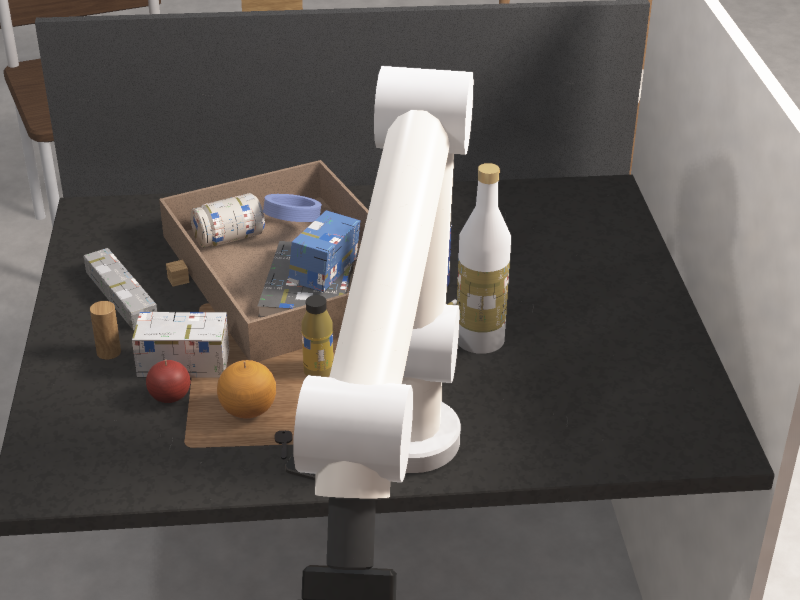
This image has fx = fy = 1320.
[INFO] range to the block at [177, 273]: 2.14 m
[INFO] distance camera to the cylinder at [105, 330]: 1.96 m
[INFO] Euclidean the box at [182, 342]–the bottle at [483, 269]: 0.45 m
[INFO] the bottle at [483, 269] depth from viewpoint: 1.92 m
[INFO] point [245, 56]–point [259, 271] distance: 0.42 m
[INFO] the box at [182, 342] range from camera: 1.91 m
